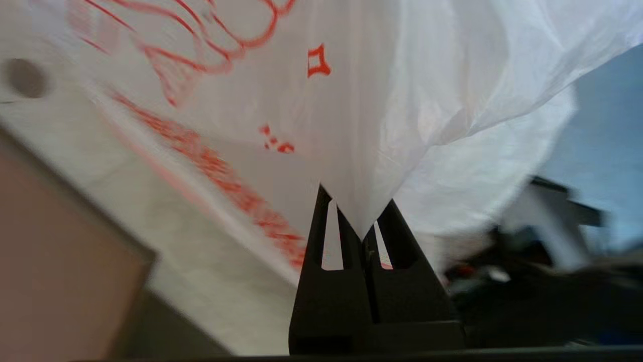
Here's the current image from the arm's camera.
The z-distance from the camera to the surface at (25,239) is 0.46 m.
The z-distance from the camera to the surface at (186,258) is 0.70 m.
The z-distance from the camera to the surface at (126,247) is 0.63 m.
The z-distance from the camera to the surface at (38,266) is 0.46 m.
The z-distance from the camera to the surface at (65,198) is 0.56 m.
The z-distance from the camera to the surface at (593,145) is 0.78 m.
